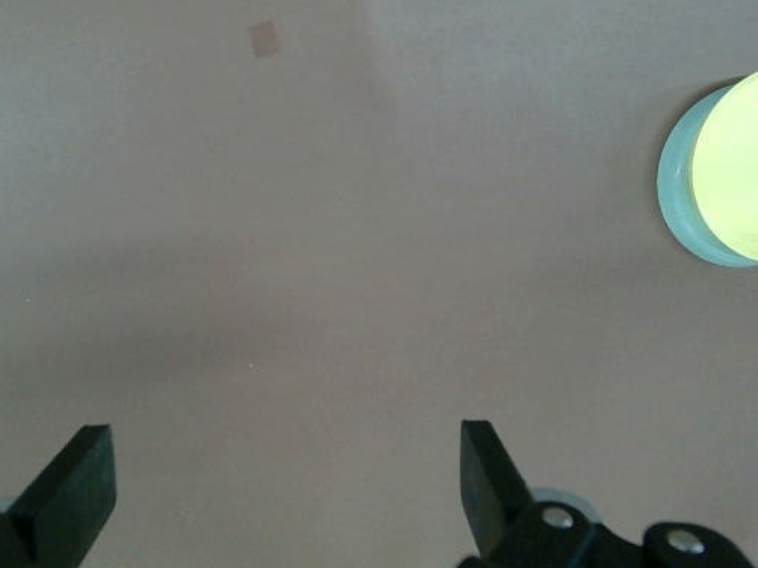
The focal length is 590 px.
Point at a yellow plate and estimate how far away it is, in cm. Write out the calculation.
Pixel: (751, 144)
Endpoints: (748, 76), (748, 256)
Apparent size = 256 - 76 = 180 px
True size ≈ 16.9 cm
Depth = focal length · true size / apparent size = 590 · 16.9 / 180 = 55.4 cm
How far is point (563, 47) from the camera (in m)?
0.55
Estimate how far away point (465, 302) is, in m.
0.59
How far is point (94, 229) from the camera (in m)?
0.57
